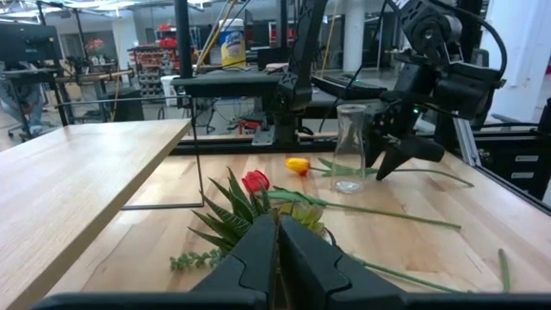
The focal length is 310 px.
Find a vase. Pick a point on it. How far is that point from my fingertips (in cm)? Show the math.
Where the fingertips would meet: at (277, 228), depth ≈ 11.0 cm
Vase: at (348, 156), depth ≈ 52.2 cm
Ahead = object depth - fingertip depth = 52.2 - 11.0 = 41.2 cm
Right of the fingertips ≈ 15.9 cm
Down from the fingertips ≈ -4.9 cm
Distance = √(ahead² + right² + down²) = √(41.2² + 15.9² + (-4.9)²) = 44.4 cm
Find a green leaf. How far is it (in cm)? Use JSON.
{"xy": [236, 222], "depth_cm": 30.0}
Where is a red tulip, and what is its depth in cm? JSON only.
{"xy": [251, 182], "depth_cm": 55.4}
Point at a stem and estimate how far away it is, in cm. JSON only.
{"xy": [505, 272], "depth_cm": 34.8}
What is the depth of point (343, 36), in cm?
339.5
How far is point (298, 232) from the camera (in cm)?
9.0
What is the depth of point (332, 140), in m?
0.781
